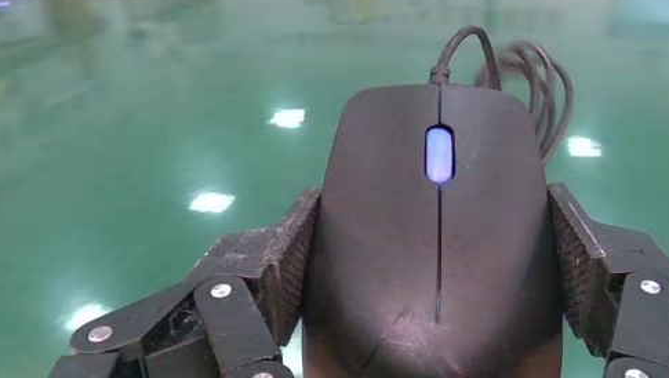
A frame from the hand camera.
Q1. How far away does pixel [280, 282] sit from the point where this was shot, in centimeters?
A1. 12.3

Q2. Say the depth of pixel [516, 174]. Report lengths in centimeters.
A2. 13.3

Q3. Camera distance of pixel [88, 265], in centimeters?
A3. 184.9

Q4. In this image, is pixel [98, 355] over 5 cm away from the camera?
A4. Yes

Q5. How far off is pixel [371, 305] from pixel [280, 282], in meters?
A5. 0.019

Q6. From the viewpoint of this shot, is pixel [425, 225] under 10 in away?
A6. Yes

